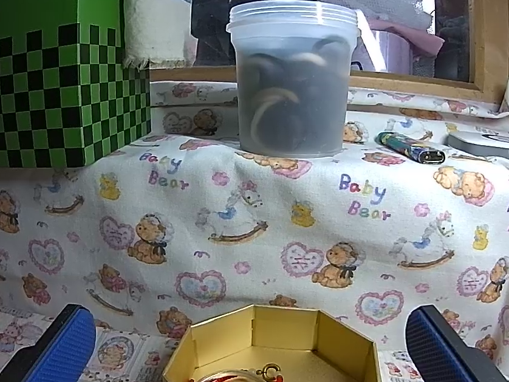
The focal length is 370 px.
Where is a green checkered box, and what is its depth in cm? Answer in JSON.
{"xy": [23, 79], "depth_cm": 20.3}
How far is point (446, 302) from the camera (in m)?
0.247
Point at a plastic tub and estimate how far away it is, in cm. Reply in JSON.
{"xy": [293, 48], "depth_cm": 22.4}
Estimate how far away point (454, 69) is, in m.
0.398
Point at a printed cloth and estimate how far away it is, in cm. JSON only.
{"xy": [178, 229], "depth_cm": 25.1}
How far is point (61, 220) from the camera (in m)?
0.258
